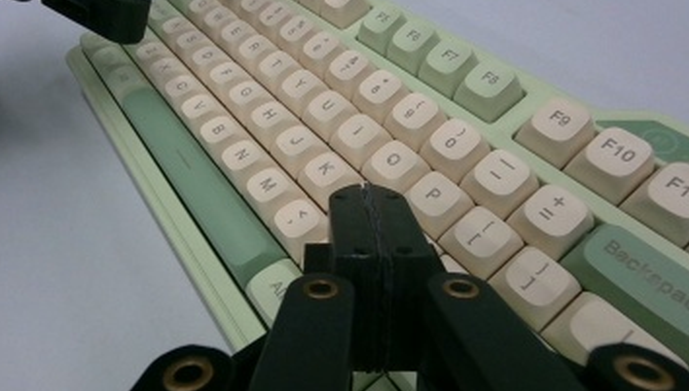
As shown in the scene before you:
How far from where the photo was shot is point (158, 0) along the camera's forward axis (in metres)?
0.235

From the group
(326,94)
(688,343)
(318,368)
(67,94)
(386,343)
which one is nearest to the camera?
(318,368)

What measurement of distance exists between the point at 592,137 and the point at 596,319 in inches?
2.33

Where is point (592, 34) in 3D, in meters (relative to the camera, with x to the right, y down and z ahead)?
(0.122, -0.080, 0.213)

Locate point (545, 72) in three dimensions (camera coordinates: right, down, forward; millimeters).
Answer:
(94, -58, 202)

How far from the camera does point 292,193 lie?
14.5 centimetres

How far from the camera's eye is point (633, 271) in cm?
11.0

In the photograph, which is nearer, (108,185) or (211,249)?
(211,249)

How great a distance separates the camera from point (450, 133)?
143mm

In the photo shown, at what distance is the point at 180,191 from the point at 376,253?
10.5cm

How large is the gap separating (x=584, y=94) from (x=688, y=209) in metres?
0.092

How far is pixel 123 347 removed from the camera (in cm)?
15.0

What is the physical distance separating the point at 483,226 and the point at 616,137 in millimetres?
48

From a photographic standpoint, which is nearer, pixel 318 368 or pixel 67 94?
pixel 318 368

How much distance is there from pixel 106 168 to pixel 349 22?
0.455ft

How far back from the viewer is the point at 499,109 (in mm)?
150

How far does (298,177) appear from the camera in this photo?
5.97 inches

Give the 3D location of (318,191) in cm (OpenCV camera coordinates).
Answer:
(-0.9, -0.1, 14.4)

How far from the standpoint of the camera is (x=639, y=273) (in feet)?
0.359

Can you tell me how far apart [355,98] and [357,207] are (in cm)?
8.2

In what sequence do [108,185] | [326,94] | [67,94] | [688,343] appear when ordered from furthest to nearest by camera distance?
[67,94], [108,185], [326,94], [688,343]

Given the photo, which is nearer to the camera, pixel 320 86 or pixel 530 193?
pixel 530 193

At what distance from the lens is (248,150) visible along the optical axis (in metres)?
0.158
